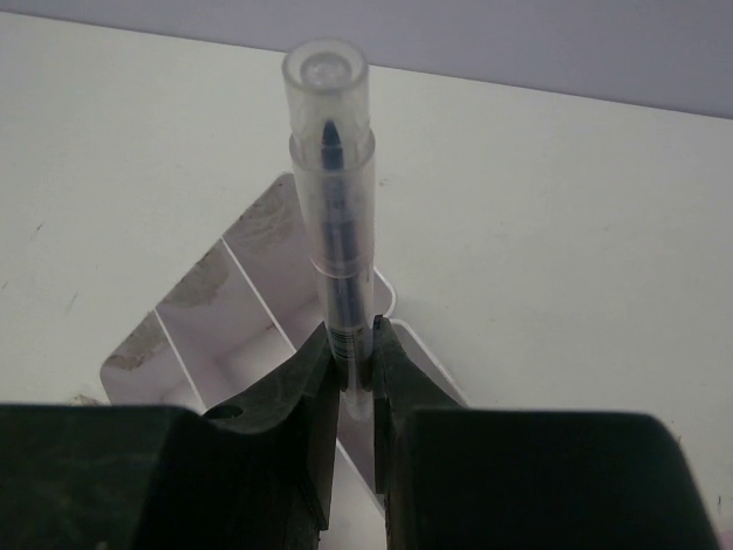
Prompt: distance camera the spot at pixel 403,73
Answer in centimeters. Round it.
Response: 45 cm.

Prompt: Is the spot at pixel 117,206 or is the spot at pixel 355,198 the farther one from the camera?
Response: The spot at pixel 117,206.

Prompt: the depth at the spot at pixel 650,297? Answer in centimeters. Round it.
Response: 32 cm.

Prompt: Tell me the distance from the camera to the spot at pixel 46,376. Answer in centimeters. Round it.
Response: 33 cm.

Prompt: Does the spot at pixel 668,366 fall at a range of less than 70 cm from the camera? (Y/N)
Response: Y.

